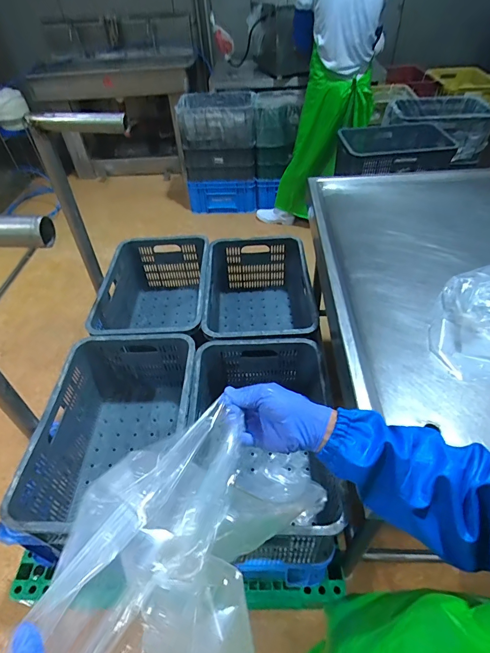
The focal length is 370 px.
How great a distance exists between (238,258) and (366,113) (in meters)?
1.385

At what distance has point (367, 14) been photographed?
5.928 ft

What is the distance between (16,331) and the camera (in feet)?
6.866

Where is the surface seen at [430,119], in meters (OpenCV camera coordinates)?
(1.007, -1.127, 2.019)

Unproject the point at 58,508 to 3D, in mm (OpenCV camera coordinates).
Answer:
(-459, 449, 913)

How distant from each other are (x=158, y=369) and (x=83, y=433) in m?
0.288

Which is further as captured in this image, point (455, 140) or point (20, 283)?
point (20, 283)

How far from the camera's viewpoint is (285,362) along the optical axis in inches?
45.37

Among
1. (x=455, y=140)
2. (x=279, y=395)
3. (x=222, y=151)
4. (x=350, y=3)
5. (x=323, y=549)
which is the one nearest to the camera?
(x=279, y=395)

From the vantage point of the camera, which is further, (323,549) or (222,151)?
(222,151)

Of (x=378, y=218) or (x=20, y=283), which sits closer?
(x=378, y=218)

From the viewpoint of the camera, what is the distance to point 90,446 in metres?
1.134

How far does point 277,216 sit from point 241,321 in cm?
159.9

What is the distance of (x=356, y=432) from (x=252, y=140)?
2.594m

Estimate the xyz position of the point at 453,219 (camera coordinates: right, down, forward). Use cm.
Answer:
(66.7, -34.1, 118.7)

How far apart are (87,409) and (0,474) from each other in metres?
0.725

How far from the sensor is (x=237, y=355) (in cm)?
115.1

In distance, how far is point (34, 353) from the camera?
201.5 centimetres

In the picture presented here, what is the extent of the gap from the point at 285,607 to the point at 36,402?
4.605ft

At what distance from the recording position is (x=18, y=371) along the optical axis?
1.986m

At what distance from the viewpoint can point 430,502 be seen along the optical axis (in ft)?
1.261

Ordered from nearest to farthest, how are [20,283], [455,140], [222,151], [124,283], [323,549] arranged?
[323,549] < [124,283] < [455,140] < [20,283] < [222,151]

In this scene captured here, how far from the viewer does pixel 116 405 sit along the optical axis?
1212 millimetres
